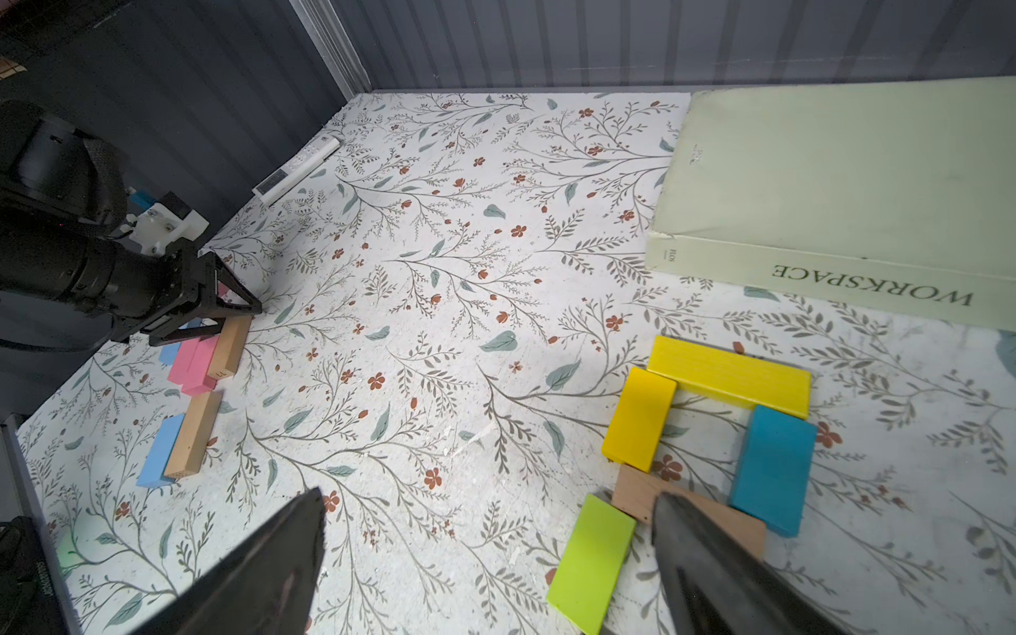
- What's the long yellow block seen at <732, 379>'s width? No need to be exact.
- 0.03 m
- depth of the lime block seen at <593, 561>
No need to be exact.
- 0.20 m
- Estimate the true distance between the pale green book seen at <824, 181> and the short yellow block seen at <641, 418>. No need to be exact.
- 0.21 m
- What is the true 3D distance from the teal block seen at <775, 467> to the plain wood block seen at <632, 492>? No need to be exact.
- 0.08 m
